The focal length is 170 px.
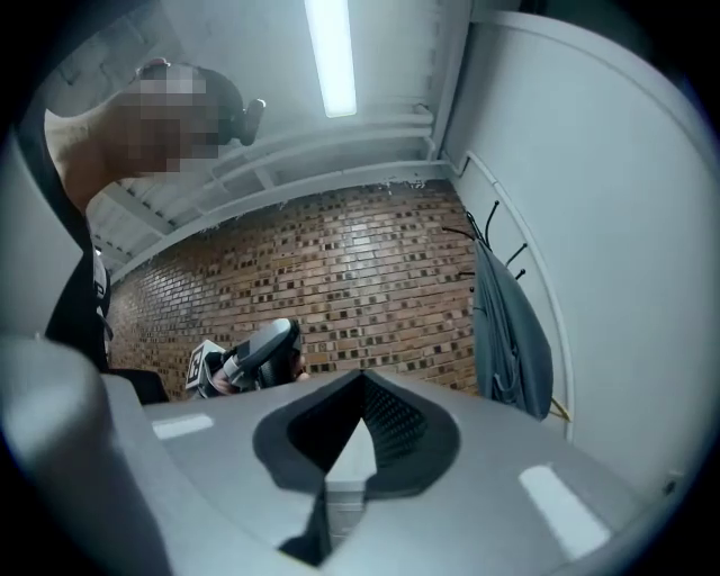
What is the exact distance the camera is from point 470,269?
1.069 meters

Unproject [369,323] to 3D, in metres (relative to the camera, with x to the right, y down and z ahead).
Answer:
(0.055, 0.225, 1.012)

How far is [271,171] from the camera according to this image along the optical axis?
4.645 feet

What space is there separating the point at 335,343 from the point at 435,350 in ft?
1.985

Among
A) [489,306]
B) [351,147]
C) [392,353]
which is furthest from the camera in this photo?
[351,147]

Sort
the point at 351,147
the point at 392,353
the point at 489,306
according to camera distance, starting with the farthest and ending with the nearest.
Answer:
the point at 351,147
the point at 392,353
the point at 489,306

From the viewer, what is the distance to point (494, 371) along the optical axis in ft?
1.306

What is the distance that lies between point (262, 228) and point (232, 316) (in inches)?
30.47

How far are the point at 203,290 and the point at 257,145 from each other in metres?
1.310

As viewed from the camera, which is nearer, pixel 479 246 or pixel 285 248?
pixel 479 246

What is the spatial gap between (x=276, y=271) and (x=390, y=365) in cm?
101.2

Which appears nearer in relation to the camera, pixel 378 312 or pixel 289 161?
pixel 378 312

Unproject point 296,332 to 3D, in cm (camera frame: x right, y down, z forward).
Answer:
(-8.5, 6.1, 21.2)

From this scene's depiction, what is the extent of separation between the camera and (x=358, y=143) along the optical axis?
1.378 metres

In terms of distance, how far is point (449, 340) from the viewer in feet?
3.086

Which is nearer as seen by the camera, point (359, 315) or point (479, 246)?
point (479, 246)

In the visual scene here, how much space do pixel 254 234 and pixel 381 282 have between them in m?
1.169

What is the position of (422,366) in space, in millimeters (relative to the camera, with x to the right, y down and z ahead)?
(364, 469, 912)

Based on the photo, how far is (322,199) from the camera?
135.6 centimetres

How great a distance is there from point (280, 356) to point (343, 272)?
933mm

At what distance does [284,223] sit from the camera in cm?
131.2

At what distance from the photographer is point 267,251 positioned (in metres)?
1.239

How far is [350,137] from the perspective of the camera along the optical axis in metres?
1.078
